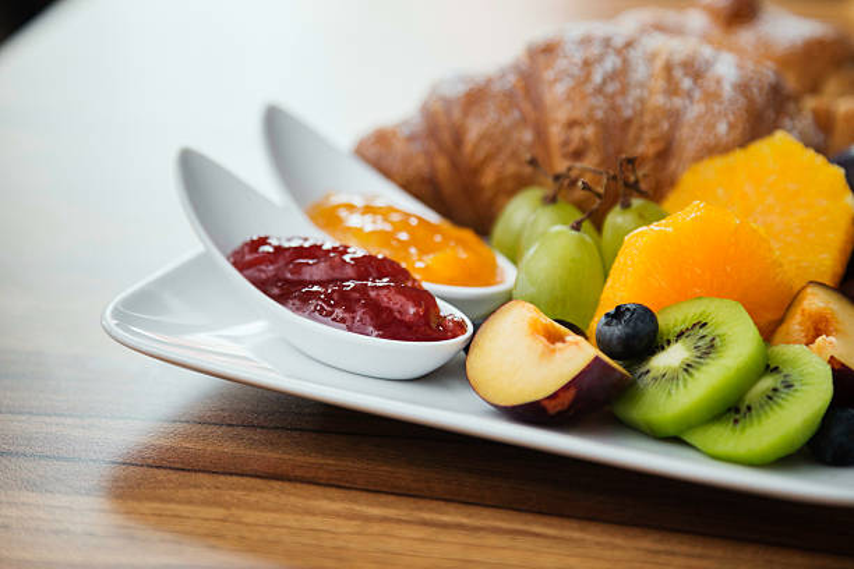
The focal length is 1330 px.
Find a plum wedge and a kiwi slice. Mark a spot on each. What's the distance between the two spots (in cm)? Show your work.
Plum wedge: pixel (539, 367), depth ≈ 36.9 cm
Kiwi slice: pixel (692, 367), depth ≈ 36.7 cm
Offset in the image plane ≈ 4.2 cm
Depth offset = 36.9 − 36.7 = 0.2 cm
Total distance = √(offset in the image plane² + depth offset²) = √(4.2² + 0.2²) = 4.2 cm
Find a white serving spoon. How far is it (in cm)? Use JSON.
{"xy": [261, 216], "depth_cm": 47.6}
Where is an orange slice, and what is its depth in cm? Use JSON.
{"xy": [699, 267], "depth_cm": 39.7}
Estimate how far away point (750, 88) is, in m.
0.529
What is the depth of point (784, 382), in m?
0.362
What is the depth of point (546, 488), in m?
0.362
